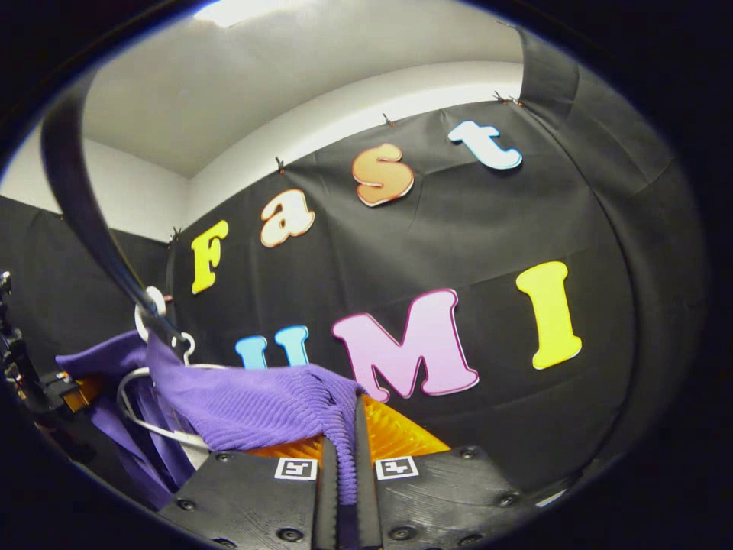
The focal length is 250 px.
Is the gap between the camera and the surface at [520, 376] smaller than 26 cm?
no
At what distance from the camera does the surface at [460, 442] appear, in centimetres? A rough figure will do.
It's roughly 44 cm from the lens.
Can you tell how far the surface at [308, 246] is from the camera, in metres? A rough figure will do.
It's roughly 0.74 m from the lens.
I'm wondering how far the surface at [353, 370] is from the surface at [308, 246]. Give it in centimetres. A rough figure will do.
44 cm or so.
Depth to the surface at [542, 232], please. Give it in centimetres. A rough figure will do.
About 51 cm.
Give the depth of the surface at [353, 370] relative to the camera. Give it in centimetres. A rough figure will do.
Looks like 59 cm.
